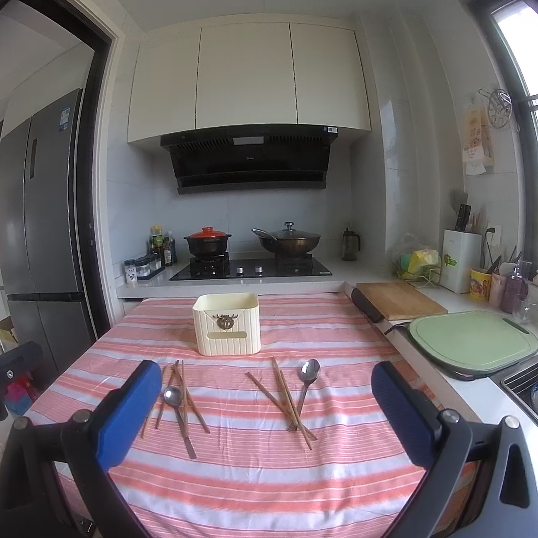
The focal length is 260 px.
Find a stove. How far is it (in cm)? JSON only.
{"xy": [215, 267], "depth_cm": 127.2}
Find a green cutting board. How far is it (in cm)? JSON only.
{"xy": [477, 342], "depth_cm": 44.0}
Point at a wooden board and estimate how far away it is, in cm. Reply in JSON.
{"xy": [395, 299], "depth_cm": 74.2}
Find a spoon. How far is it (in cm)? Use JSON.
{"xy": [174, 393], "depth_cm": 45.0}
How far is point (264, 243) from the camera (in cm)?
125.5
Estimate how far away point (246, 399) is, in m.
0.464
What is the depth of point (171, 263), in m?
1.490
